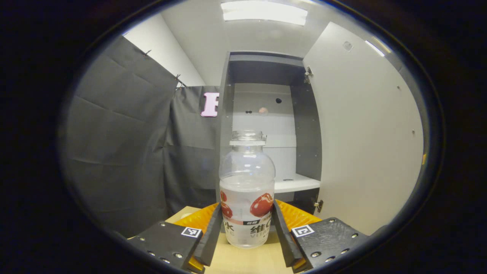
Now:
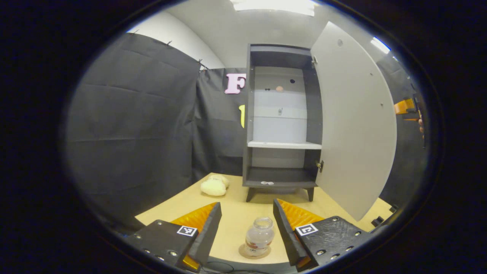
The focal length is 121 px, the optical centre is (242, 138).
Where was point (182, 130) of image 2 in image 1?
[152, 156]
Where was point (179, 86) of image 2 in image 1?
[151, 105]
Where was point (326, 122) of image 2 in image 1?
[328, 153]
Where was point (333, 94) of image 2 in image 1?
[340, 116]
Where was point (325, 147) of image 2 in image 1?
[324, 183]
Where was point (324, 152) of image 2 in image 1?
[323, 189]
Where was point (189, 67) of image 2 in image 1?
[165, 83]
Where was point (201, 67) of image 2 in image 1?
[178, 83]
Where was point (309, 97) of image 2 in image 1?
[298, 121]
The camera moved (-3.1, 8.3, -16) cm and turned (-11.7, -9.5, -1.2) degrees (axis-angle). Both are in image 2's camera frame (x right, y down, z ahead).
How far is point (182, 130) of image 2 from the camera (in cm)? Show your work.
Match in image 1: (152, 156)
Lens distortion: too large to triangulate
Depth ≈ 127.0 cm
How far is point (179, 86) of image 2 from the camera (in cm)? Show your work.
Match in image 1: (151, 105)
Lens distortion: too large to triangulate
Depth ≈ 118.6 cm
